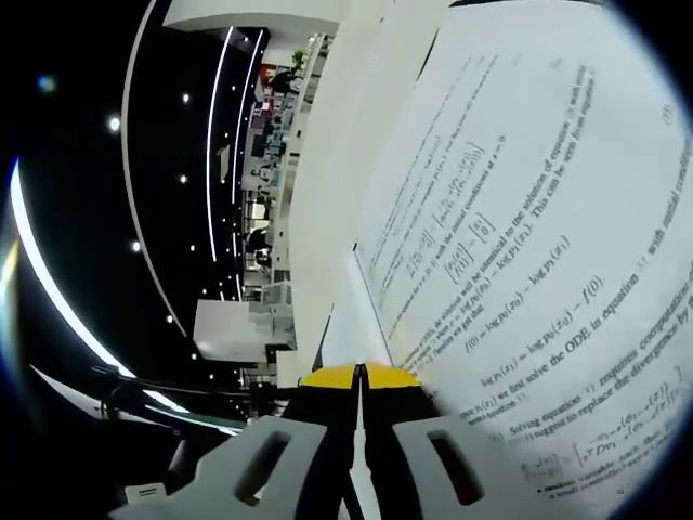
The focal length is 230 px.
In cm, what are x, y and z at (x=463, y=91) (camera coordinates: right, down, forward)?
(4.2, -6.7, 6.2)

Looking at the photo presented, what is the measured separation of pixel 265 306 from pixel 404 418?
11.569ft

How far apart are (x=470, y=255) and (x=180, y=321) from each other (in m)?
4.793

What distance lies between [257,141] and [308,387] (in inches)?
226.67

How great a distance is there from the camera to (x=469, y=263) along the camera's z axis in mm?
67

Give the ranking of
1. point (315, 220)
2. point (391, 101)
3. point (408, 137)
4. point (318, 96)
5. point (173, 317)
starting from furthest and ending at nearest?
point (173, 317) > point (318, 96) > point (315, 220) > point (391, 101) > point (408, 137)

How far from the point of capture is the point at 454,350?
7.0 centimetres

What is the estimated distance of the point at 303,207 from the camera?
0.518m

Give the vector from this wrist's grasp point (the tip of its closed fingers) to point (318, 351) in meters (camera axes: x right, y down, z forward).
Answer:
(-0.058, 0.066, 0.193)

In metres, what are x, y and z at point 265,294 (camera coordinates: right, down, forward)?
(-1.300, 0.424, 3.112)

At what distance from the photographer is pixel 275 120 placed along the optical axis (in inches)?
143.66

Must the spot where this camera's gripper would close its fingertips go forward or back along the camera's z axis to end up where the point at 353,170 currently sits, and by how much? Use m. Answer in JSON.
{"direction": "forward", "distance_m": 0.082}

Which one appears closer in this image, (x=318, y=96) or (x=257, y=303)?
(x=318, y=96)

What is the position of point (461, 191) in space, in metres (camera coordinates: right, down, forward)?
(0.037, -0.025, 0.070)

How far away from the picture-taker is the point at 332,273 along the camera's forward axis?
25.6 centimetres

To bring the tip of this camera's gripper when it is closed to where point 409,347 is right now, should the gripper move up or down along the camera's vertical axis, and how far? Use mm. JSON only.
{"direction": "up", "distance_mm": 25}

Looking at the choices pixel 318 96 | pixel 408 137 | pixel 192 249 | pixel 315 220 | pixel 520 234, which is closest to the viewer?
pixel 520 234

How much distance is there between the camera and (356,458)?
0.160 metres

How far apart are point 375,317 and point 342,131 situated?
0.770 feet

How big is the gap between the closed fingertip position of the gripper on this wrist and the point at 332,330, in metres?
0.116

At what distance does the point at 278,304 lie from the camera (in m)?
3.221

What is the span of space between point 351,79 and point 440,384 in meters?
0.337

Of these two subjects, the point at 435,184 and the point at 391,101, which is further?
the point at 391,101

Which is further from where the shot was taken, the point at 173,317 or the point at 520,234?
the point at 173,317

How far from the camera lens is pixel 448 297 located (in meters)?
0.076

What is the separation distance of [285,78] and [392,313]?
4309mm

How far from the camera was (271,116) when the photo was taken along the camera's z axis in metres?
3.764
